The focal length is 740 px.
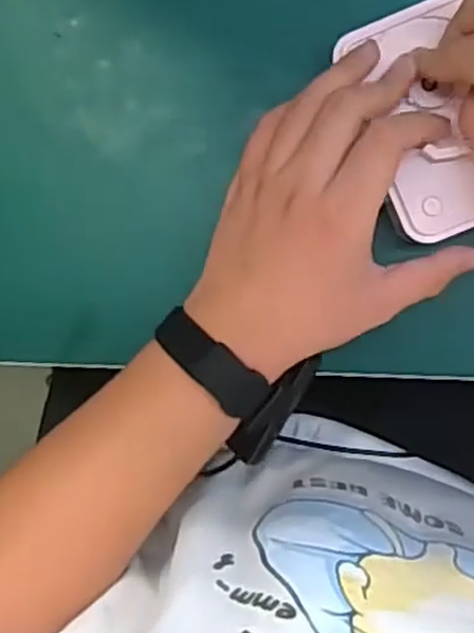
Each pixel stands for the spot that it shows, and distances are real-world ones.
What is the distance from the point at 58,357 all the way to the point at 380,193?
9.36 inches

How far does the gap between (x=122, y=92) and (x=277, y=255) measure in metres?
0.166

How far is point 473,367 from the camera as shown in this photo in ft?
1.477

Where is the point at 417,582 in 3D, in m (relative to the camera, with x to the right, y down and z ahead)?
(0.089, 0.128, 0.386)

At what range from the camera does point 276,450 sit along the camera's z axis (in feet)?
1.640

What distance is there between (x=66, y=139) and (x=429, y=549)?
320 millimetres

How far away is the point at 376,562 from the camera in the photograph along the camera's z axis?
392 mm

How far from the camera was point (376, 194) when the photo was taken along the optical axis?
36.3 centimetres

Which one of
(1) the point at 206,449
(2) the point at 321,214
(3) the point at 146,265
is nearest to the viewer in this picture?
(2) the point at 321,214

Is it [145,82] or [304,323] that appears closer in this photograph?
[304,323]

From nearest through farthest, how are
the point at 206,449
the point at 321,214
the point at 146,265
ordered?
the point at 321,214 < the point at 206,449 < the point at 146,265

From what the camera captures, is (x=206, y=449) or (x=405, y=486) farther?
(x=405, y=486)

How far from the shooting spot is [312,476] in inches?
17.96

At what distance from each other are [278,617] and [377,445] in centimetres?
24.8

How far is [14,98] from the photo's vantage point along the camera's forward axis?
18.02 inches

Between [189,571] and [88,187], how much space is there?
23.3 centimetres

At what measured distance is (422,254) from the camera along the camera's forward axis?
1.336 feet

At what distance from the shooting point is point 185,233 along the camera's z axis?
1.541ft

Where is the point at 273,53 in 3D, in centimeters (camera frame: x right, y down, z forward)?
(2.4, -17.4, 46.6)

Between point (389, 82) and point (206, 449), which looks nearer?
point (389, 82)

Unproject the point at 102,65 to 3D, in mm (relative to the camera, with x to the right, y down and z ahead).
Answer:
(-85, -159, 449)

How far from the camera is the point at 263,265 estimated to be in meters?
0.373

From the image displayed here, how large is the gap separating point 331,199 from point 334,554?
0.561ft
